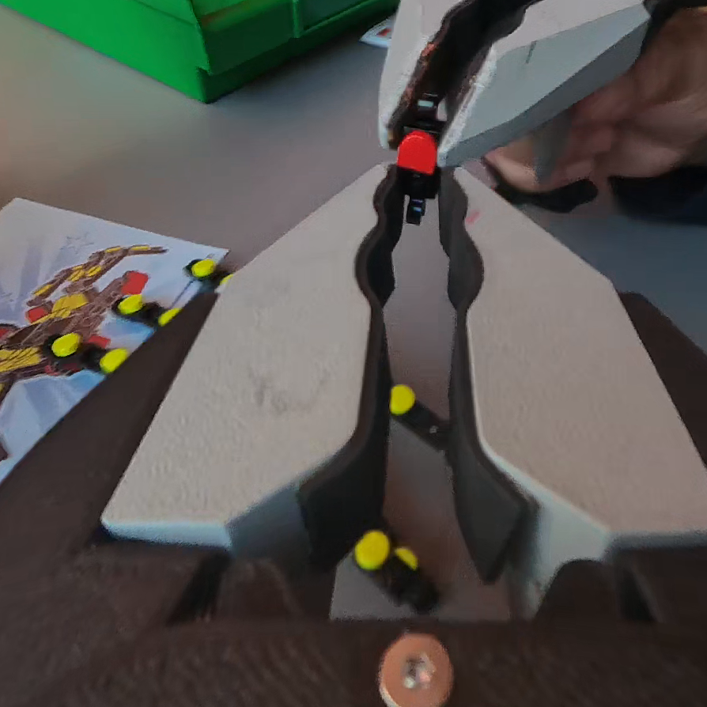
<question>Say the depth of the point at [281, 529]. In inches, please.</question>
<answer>From the viewpoint of this photo, the point at [281, 529] is 2.8 in away.</answer>
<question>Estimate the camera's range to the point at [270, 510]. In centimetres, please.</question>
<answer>Along the camera's viewing axis, the point at [270, 510] is 7.2 cm out.</answer>
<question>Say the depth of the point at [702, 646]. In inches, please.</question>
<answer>The depth of the point at [702, 646] is 2.2 in.</answer>
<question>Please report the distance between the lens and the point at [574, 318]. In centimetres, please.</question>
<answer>From the lens, the point at [574, 318] is about 8.7 cm away.</answer>
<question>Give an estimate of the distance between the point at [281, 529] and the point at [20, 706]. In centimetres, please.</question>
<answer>The 3D distance between the point at [281, 529] and the point at [20, 706] comes to 2.4 cm.</answer>
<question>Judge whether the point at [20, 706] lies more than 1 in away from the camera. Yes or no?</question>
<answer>yes</answer>
